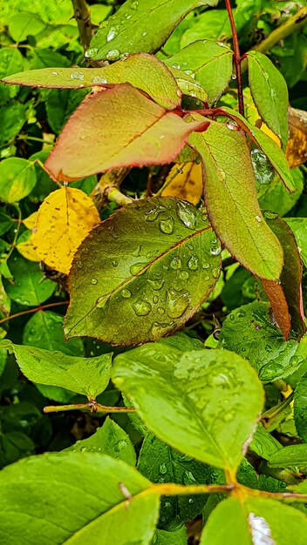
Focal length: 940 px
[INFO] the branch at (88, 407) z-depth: 10.7 inches
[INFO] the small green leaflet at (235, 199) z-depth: 9.6 inches
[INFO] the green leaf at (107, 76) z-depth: 9.6 inches
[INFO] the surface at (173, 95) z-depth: 9.6 inches
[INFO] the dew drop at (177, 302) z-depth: 10.7 inches
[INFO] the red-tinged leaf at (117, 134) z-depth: 8.4 inches
